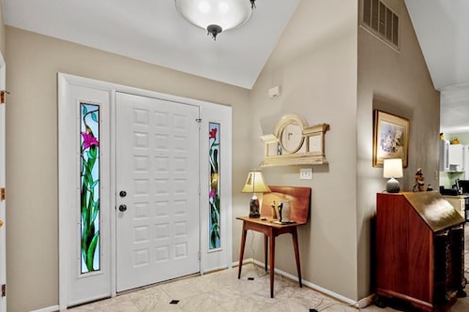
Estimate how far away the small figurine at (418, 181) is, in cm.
297.9
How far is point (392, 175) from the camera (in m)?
2.79
